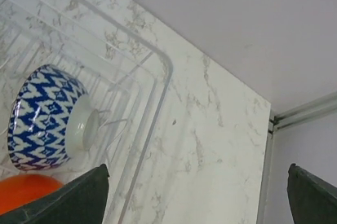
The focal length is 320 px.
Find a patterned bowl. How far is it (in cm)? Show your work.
Location: (46, 116)
Edges: (31, 170), (73, 76)
Size in pixels = sqrt((73 - 31)^2 + (170 - 76)^2) = 103 px
Real size: about 10.3 cm
Depth = focal length * real size / size in pixels = 320 * 10.3 / 103 = 32.0 cm
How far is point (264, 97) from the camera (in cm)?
71.9
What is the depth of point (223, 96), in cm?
63.6
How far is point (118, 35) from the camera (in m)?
0.519
